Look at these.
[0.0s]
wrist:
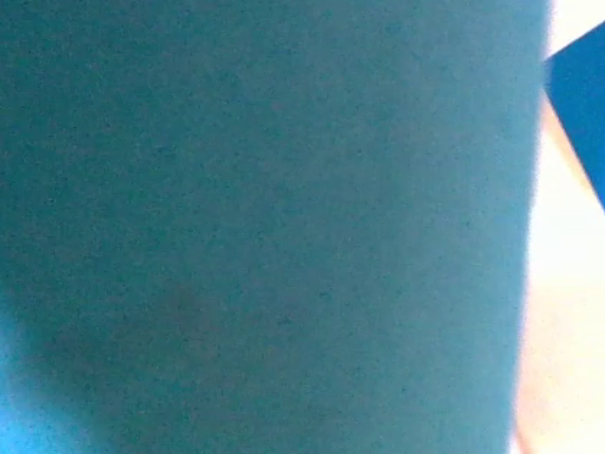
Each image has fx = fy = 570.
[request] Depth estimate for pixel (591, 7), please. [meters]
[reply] 0.463 meters
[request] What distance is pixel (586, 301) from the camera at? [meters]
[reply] 0.470 meters
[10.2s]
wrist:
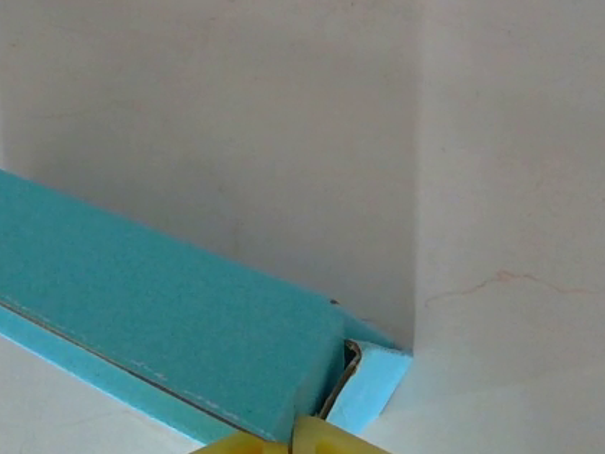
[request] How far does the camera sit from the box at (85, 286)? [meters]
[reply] 0.099 meters
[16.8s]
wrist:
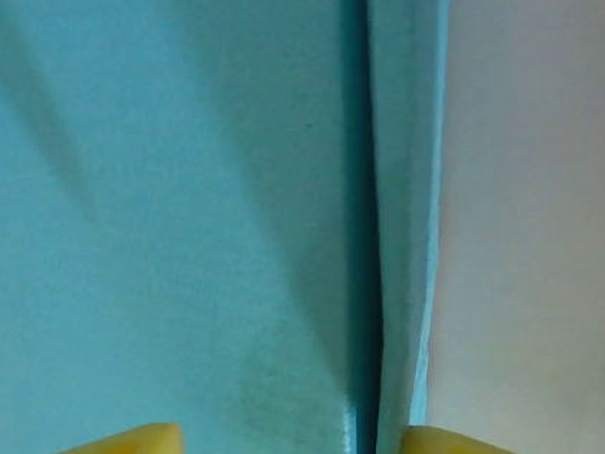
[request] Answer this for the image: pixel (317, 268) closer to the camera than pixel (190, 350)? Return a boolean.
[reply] True
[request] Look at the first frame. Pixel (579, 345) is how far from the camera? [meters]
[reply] 0.474 meters
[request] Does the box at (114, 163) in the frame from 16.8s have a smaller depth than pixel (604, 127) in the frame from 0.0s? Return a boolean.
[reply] True
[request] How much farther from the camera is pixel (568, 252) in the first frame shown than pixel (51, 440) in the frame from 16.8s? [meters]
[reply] 0.300 meters
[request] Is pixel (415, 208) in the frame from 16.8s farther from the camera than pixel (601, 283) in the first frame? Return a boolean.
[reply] False
